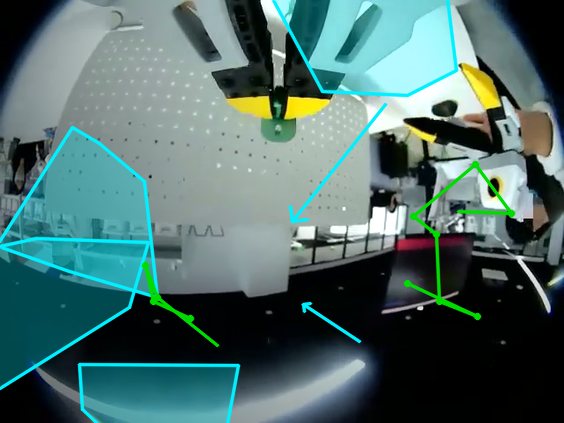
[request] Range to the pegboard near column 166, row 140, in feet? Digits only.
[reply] 0.7
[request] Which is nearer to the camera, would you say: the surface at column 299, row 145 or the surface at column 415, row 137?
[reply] surface at column 299, row 145
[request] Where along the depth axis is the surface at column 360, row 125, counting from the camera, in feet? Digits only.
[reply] 1.5
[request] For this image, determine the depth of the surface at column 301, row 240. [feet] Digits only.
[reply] 12.7
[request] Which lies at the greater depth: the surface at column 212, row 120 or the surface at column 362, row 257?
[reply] surface at column 362, row 257
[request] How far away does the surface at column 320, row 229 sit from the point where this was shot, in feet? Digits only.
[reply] 13.5
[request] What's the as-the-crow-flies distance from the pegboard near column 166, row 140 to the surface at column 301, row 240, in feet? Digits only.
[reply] 12.5
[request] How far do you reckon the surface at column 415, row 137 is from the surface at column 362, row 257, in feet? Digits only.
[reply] 12.0
